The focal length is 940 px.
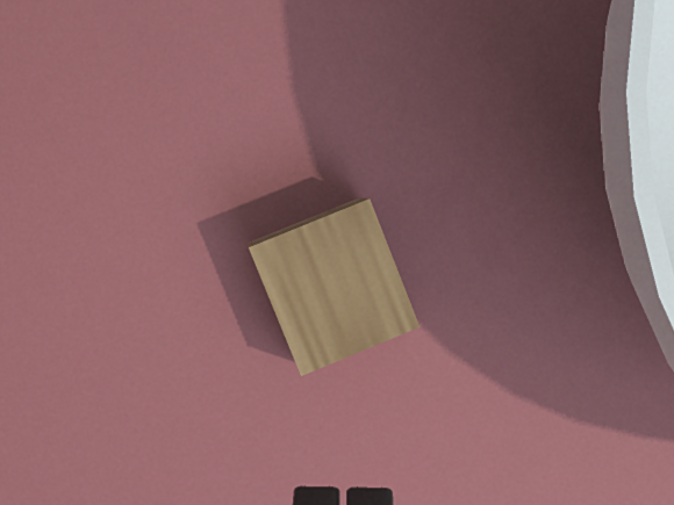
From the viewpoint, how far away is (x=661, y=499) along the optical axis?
0.211 metres

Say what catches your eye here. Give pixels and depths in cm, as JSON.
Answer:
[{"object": "block", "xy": [334, 285], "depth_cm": 18.5}]

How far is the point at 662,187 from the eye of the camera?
18.9cm

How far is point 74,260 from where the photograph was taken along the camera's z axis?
19.3 centimetres

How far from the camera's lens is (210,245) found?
19.6 centimetres

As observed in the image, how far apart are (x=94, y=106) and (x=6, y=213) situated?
28 mm

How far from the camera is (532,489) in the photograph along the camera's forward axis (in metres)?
0.207

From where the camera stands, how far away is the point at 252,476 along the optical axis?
200 mm

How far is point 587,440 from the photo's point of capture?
208 millimetres

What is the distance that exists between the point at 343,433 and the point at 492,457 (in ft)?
0.110

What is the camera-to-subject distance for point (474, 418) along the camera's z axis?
0.672 ft

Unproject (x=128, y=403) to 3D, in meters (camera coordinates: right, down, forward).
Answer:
(-0.044, 0.032, 0.196)

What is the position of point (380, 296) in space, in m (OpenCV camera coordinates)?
(0.009, 0.009, 0.186)

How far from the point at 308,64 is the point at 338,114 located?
0.040 ft

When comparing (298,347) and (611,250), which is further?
(611,250)

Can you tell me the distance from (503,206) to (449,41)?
37 mm
